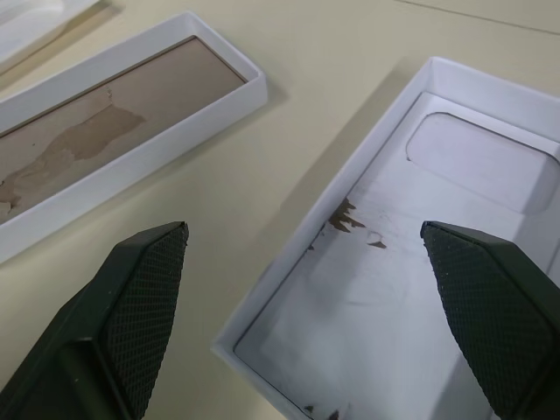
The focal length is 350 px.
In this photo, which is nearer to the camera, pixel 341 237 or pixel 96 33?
pixel 341 237

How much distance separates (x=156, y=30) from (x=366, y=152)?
17.5 cm

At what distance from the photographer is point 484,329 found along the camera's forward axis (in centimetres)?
7.4

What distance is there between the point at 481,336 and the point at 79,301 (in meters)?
0.082

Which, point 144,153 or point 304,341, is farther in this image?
point 144,153

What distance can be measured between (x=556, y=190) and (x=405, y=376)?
0.108 meters

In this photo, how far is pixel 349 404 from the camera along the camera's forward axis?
12.4 cm

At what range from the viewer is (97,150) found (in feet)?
0.672

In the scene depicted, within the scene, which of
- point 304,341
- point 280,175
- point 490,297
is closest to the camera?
point 490,297

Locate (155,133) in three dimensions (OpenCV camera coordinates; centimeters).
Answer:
(-7.1, -4.5, 20.4)

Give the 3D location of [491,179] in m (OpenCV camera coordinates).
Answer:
(0.102, -0.014, 0.162)

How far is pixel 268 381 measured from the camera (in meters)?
0.129

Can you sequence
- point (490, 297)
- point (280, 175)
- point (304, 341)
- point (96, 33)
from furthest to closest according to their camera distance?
1. point (96, 33)
2. point (280, 175)
3. point (304, 341)
4. point (490, 297)

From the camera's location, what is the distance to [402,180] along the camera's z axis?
0.166 metres

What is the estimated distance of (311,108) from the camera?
0.198 meters

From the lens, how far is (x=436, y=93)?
18.6 centimetres

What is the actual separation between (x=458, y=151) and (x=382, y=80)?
0.062 metres

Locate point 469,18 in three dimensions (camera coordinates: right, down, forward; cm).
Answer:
(12.4, -12.2, 21.8)

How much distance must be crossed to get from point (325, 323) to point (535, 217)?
0.103 m

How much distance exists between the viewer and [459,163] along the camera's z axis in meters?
0.167

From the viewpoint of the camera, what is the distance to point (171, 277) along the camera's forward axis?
0.087 meters

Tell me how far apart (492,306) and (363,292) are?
0.074 m

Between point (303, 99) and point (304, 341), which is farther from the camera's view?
point (303, 99)
